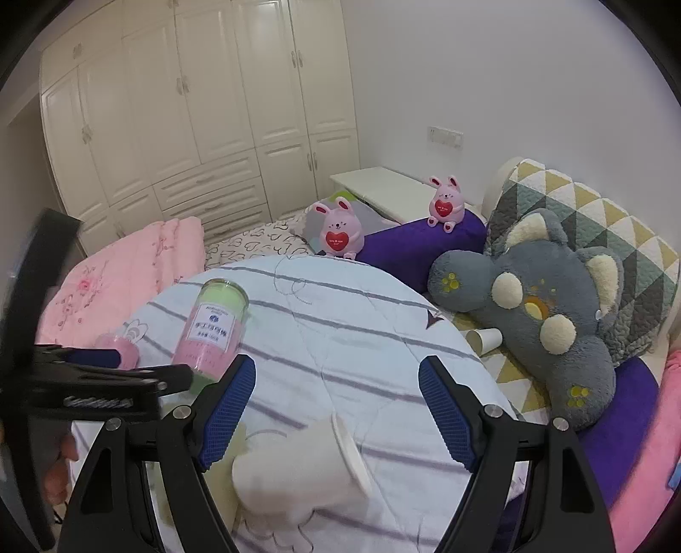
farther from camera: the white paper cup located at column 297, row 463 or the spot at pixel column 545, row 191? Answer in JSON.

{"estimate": "spot at pixel column 545, row 191"}

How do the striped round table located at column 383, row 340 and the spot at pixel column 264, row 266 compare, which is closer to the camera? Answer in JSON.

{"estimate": "striped round table located at column 383, row 340"}

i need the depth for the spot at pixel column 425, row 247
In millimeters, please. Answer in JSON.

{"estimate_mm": 708}

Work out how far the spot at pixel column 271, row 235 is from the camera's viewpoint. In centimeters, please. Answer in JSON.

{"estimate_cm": 143.0}

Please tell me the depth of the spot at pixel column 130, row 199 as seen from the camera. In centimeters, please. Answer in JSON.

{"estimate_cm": 137.9}

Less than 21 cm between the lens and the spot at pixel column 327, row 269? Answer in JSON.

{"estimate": false}

